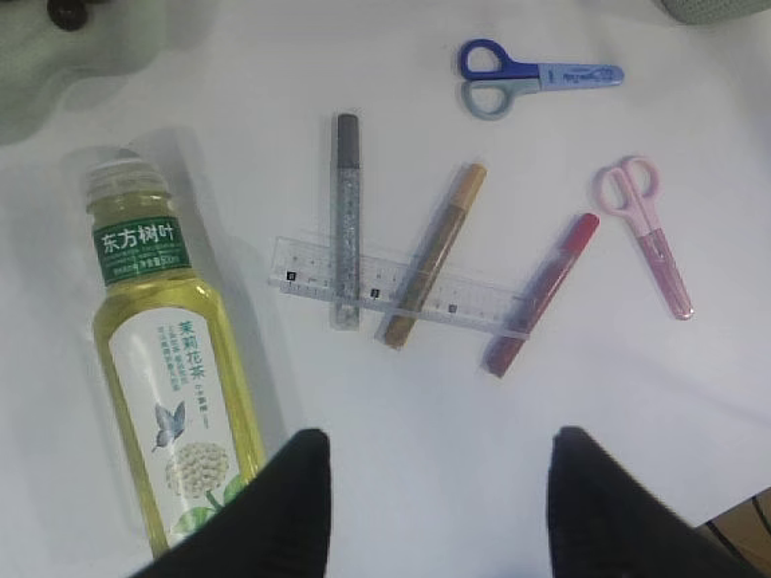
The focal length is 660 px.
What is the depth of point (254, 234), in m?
0.388
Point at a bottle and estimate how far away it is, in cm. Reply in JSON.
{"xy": [168, 354], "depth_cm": 31.3}
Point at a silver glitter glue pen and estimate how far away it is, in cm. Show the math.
Location: (346, 220)
Edge pixels: (346, 114), (346, 329)
Size in the image = 329 − 114 = 215 px
True size ≈ 13.0 cm
Distance from the camera = focal length × true size / size in the image = 660 × 13.0 / 215 = 39.9 cm
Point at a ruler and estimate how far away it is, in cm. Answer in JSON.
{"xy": [463, 302], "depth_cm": 42.1}
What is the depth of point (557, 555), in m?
0.113
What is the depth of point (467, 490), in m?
0.422
